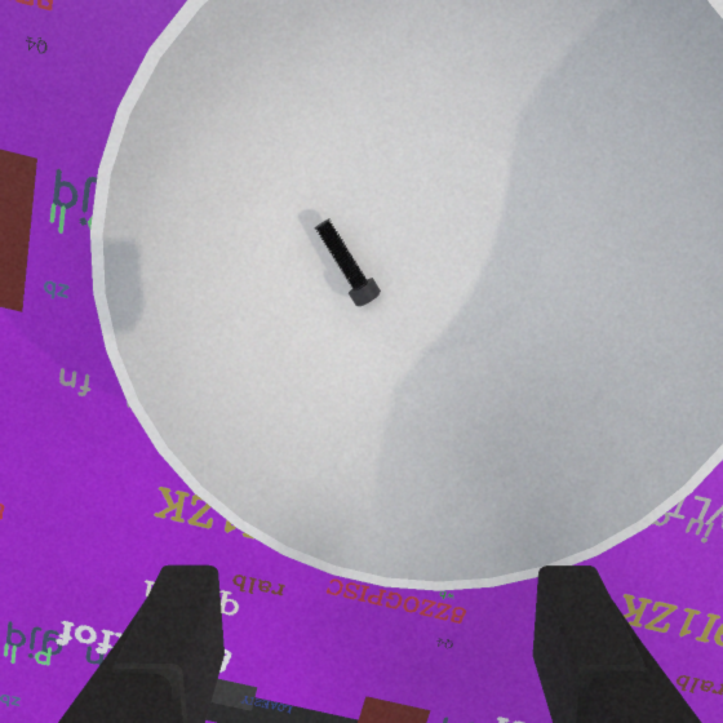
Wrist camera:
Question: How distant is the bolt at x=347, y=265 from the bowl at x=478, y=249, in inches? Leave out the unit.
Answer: 1.6

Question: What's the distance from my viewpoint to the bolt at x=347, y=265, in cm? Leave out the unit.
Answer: 22.8

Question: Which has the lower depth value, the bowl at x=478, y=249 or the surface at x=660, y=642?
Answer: bowl at x=478, y=249

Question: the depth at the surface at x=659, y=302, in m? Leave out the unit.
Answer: 0.216

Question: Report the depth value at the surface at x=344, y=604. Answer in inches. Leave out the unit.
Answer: 11.1

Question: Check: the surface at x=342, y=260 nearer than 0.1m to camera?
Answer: Nope

